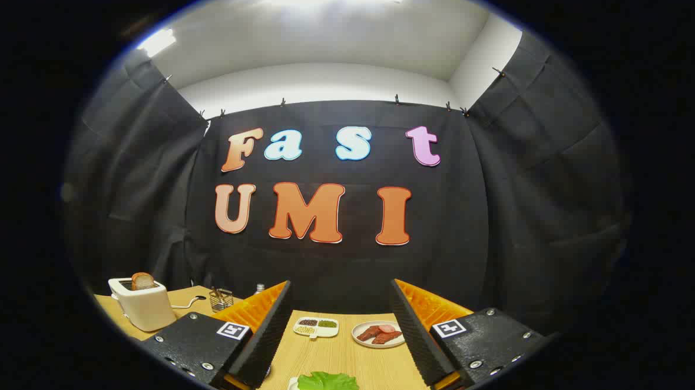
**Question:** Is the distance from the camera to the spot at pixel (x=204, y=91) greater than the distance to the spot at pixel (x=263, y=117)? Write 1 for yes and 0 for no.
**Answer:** 1

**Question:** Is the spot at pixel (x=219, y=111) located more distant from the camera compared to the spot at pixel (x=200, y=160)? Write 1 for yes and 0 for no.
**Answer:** 1

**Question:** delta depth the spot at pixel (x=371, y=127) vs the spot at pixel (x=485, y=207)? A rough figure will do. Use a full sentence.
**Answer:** Depth-wise, the spot at pixel (x=371, y=127) exceeds the spot at pixel (x=485, y=207) by 0.24 m.

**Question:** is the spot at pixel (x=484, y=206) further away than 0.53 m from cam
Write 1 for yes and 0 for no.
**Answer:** 1

